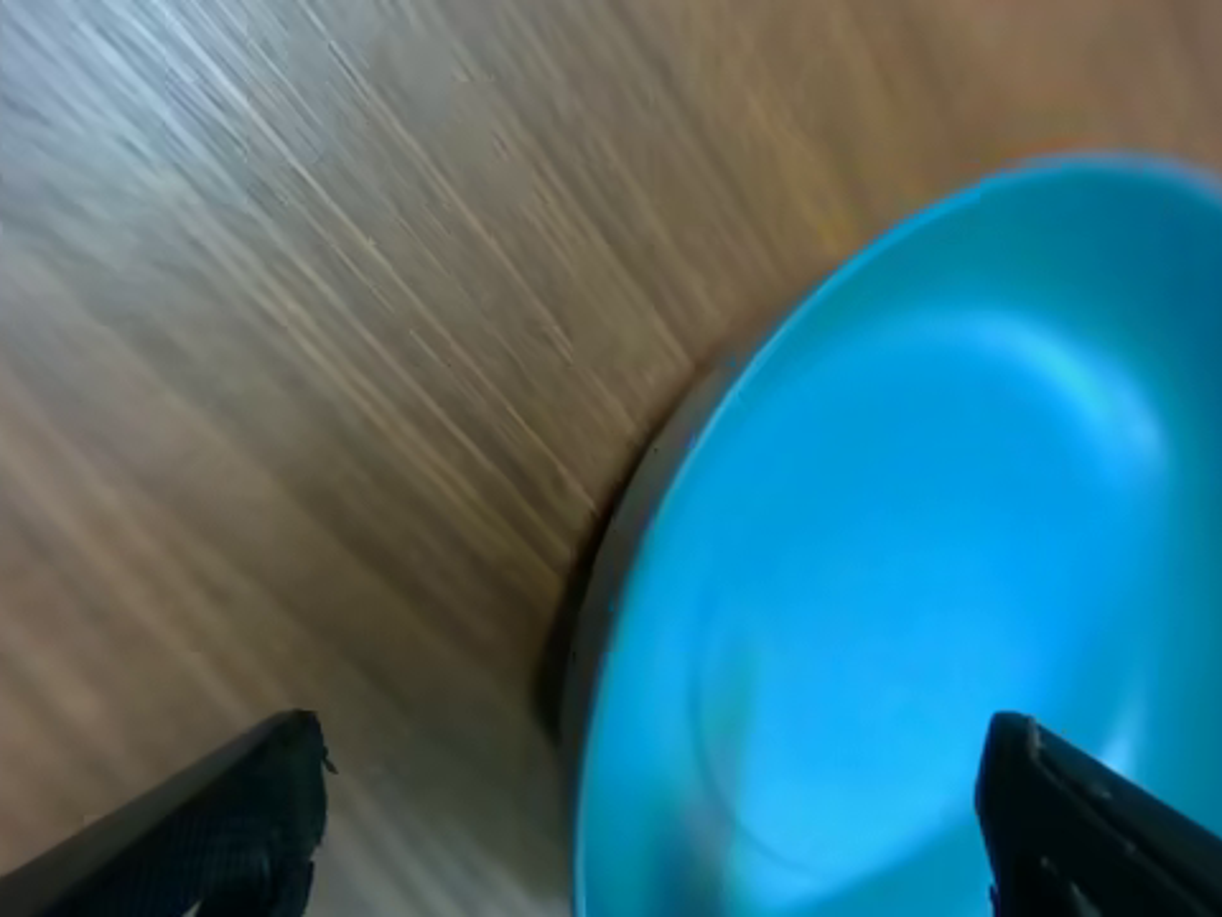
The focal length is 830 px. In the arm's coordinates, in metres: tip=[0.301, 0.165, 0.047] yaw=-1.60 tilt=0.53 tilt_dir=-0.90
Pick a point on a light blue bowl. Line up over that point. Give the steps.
Light blue bowl: at (1019, 497)
Spot straight below the gripper: (511, 605)
Gap right in the image ≈ 0.122 m
Gap up in the image ≈ 0.014 m
Image right, in the arm's axes = (cos(yaw), sin(yaw)) = (cos(-1.60), sin(-1.60)) = (-0.029, -1.000)
Image up, in the arm's axes = (-sin(yaw), cos(yaw)) = (1.000, -0.029)
Move = gap right × image right + gap up × image up = 0.122 × (-0.029, -1.000) + 0.014 × (1.000, -0.029) = (0.010, -0.122) m
Target = tip + move = (0.301, 0.165) + (0.010, -0.122) = (0.311, 0.043) m
Length of the move = √(0.010² + (-0.122)²) = 0.122 m
Lined up before the move (within 0.02 m)? 0.122 ≥ 0.02, so no
